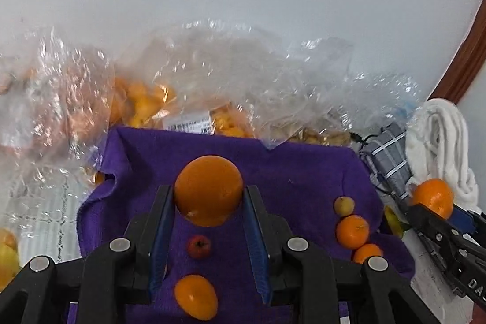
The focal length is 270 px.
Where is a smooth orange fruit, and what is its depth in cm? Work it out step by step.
Pixel: (208, 189)
Opposite edges: (183, 216), (233, 164)
Size in the image = sqrt((233 - 183)^2 + (216 - 164)^2) = 72 px
Real size ≈ 3.1 cm
Distance = focal length * real size / size in the image = 270 * 3.1 / 72 = 11.6 cm
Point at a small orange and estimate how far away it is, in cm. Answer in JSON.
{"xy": [352, 229], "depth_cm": 25.7}
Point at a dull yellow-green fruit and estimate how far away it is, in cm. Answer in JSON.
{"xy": [345, 203], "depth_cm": 29.0}
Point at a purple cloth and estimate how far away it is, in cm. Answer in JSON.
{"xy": [298, 179], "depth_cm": 33.1}
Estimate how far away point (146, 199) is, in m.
0.261
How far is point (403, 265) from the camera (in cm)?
22.4
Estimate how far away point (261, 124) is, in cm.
32.7
